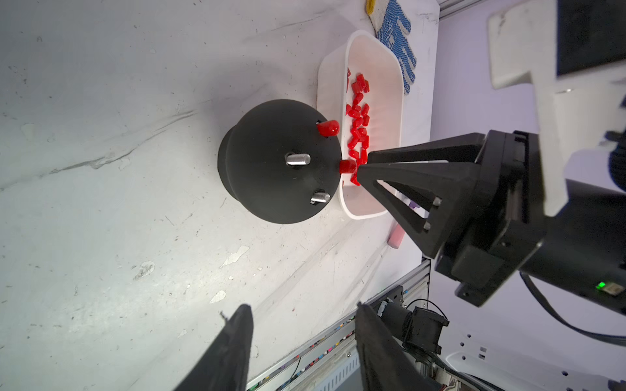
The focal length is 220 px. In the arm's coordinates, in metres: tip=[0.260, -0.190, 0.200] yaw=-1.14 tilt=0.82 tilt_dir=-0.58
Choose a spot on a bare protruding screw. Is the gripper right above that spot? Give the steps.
Bare protruding screw: pixel (296, 159)
Spot straight below the gripper: (189, 235)
Error right in the image ≈ 0.049 m
Error up in the image ≈ 0.070 m
Image right, in the arm's axes = (cos(yaw), sin(yaw)) = (cos(-1.14), sin(-1.14)) = (0.418, -0.909)
Image up, in the arm's axes = (-sin(yaw), cos(yaw)) = (0.909, 0.418)
Move = error right * image right + error up * image up = 0.049 * (0.418, -0.909) + 0.070 * (0.909, 0.418) = (0.084, -0.015) m
Target = tip + move = (0.260, -0.190) + (0.084, -0.015) = (0.344, -0.205) m
Length of the move = sqrt(0.084^2 + (-0.015)^2) = 0.085 m
Lined up (within 0.02 m)? 0.085 >= 0.02, so no
